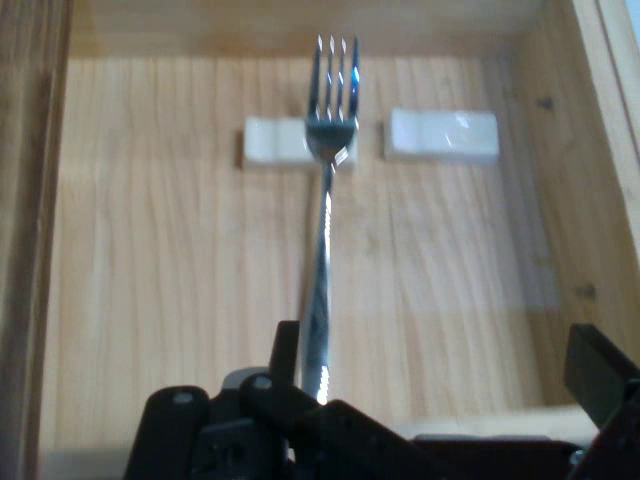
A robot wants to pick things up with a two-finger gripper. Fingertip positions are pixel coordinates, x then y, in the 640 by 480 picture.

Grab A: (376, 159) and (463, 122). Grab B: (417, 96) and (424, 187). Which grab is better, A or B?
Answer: B

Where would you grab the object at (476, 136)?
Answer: [[436, 107], [441, 176]]

